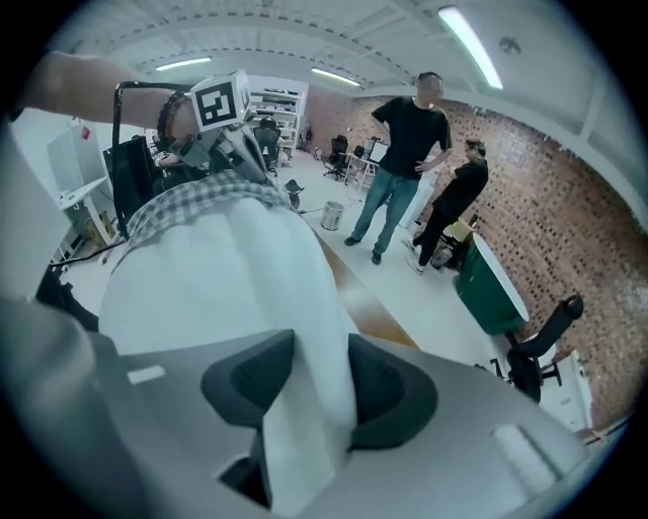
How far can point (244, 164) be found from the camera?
0.219 m

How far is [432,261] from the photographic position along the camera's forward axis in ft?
6.802

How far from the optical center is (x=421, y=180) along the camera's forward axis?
7.546ft

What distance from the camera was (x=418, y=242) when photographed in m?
2.052

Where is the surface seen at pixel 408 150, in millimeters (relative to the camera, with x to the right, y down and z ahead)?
(722, -879, 1056)

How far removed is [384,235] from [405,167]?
2.395ft

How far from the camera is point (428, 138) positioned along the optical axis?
37.27 inches

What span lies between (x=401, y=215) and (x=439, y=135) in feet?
2.709

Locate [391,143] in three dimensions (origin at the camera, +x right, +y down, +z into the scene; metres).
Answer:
(0.607, -0.988, 1.128)

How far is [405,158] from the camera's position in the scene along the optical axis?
110.7cm

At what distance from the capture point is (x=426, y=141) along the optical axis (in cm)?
97.0

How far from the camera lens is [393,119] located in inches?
38.31

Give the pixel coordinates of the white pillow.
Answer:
(304, 404)

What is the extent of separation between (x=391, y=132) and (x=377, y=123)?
0.152 meters
